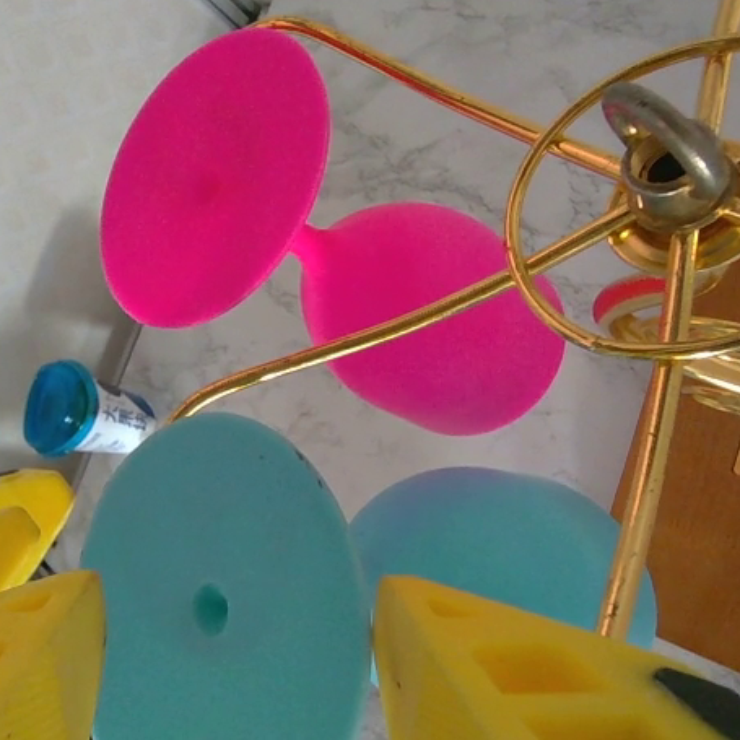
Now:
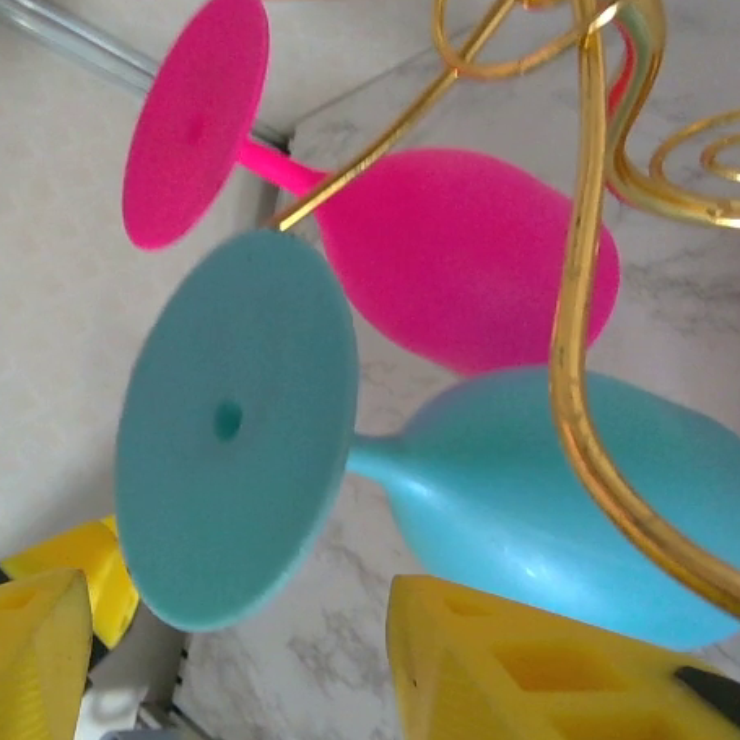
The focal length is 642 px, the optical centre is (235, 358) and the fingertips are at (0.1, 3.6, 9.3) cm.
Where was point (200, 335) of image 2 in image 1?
[192, 509]
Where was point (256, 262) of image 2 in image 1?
[268, 465]
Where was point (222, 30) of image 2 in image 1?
[256, 83]
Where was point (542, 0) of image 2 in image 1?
[631, 251]
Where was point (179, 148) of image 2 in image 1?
[183, 203]
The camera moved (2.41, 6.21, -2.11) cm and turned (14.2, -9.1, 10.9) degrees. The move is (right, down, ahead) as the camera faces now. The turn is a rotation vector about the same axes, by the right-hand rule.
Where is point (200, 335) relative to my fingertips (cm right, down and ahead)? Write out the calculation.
In image 1: (192, 509)
Lens distortion: small
Corrected for the turn = (192, 509) rotated by (-14.2, 9.1, -10.9) degrees = (344, 688)
Shift in y = 688 - 335 = 353 px
Pixels from centre = 688 - 358 = 330 px
Depth = (focal length * move down - pixels from centre * move ahead) / shift = (642 * 6.21 - 330 * (-2.11)) / 353 = (3986.82 - (-696.3)) / 353 = 4683.12 / 353 = 13.3 cm
Right of the camera = (x - centre x) * depth / focal length = (200 - 235) * 13.3 / 642 = -0.7 cm
Down from the camera = (y - centre y) * depth / focal length = (335 - 358) * 13.3 / 642 = -0.5 cm
Offset = (right, down, depth) - fingertips = (-0.7, -0.5, 13.3) - (0.1, 3.6, 9.3) = (-0.8, -4.1, 4.0) cm
Between the fingers? no
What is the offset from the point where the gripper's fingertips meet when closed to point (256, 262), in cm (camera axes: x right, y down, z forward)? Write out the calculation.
In image 1: (268, 465)
Lens distortion: small
Corrected for the turn = (268, 465) rotated by (-14.2, 9.1, -10.9) degrees = (417, 624)
Shift in y = 624 - 262 = 362 px
Pixels from centre = 624 - 358 = 266 px
Depth = (focal length * move down - pixels from centre * move ahead) / shift = (642 * 6.21 - 266 * (-2.11)) / 362 = (3986.82 - (-561.26)) / 362 = 4548.08 / 362 = 12.6 cm
Right of the camera = (x - centre x) * depth / focal length = (256 - 235) * 12.6 / 642 = 0.4 cm
Down from the camera = (y - centre y) * depth / focal length = (262 - 358) * 12.6 / 642 = -1.9 cm
Offset = (right, down, depth) - fingertips = (0.4, -1.9, 12.6) - (0.1, 3.6, 9.3) = (0.3, -5.5, 3.3) cm
Between the fingers? no
